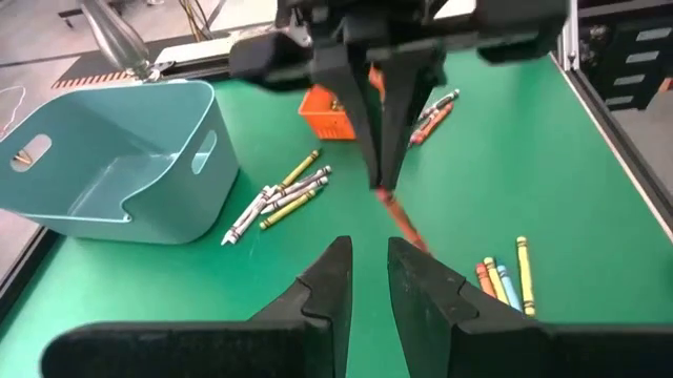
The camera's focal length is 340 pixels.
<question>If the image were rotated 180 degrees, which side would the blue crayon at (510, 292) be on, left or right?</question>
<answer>left</answer>
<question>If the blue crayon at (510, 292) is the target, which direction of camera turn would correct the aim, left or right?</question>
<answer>right</answer>
